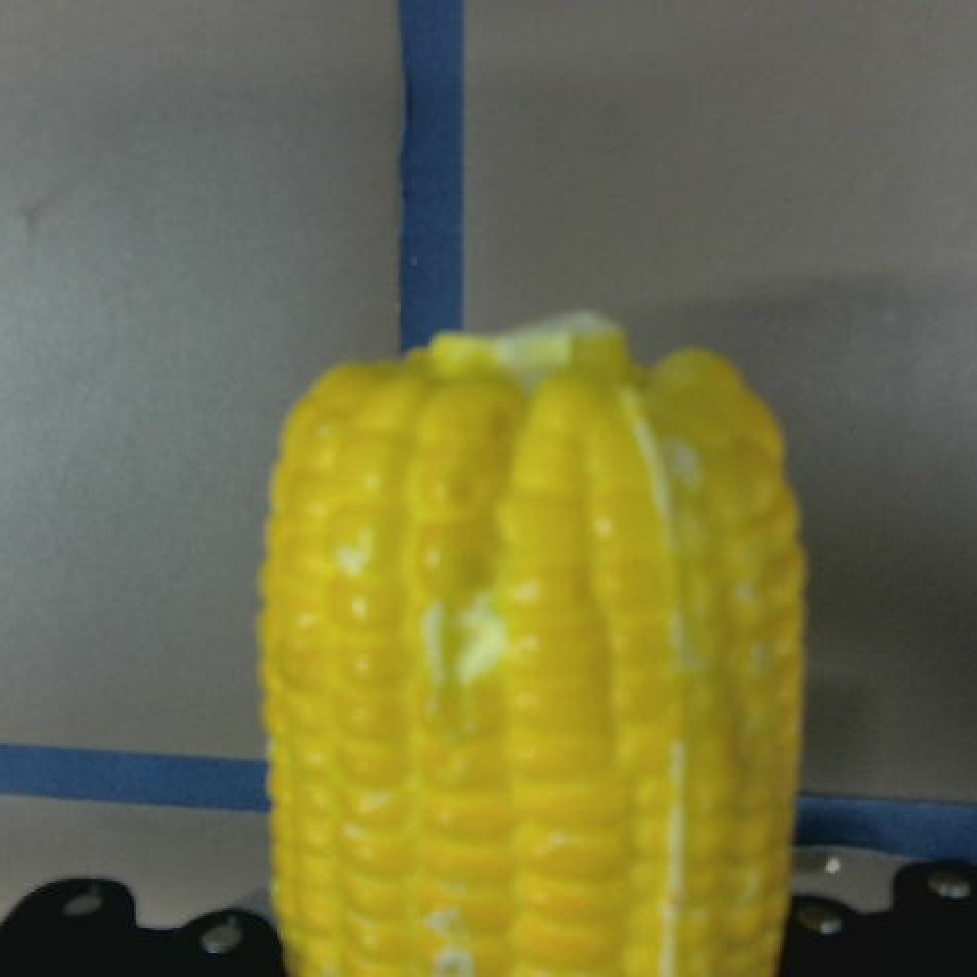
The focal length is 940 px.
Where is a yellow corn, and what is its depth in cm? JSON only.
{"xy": [532, 581], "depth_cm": 8.7}
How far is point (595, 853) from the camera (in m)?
0.09
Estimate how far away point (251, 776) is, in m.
0.17
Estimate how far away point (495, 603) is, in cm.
8.8
